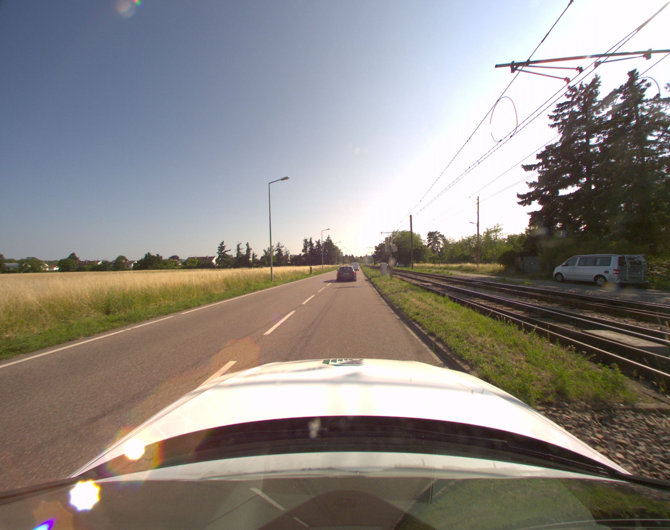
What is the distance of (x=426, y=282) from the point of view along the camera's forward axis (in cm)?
2051

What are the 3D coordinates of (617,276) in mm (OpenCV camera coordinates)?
(15878, 715, 14323)

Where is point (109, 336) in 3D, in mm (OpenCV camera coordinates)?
(-5254, 1645, 5715)

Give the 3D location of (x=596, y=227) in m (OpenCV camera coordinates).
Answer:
(26.33, -3.67, 25.72)

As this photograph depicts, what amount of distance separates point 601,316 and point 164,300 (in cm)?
1444

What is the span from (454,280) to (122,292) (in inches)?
884

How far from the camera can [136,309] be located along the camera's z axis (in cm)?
729

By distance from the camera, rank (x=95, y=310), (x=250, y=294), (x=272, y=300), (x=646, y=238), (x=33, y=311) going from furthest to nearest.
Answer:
(x=646, y=238)
(x=250, y=294)
(x=272, y=300)
(x=95, y=310)
(x=33, y=311)

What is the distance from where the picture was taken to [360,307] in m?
9.19

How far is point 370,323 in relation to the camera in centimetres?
665

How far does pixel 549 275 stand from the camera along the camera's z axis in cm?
2202

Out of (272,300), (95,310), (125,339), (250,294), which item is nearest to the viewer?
(125,339)

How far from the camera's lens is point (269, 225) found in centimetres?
2075

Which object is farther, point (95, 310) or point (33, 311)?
point (95, 310)

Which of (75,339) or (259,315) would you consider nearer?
(75,339)

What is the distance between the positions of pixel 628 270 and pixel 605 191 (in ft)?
39.3

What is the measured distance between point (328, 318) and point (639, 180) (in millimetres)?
25897

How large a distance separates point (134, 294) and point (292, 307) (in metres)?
5.40

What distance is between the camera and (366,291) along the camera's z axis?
48.9 ft

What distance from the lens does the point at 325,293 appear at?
45.9 ft

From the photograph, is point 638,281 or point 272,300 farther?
point 638,281

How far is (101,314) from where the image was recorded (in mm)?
7469

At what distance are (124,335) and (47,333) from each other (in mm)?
1782
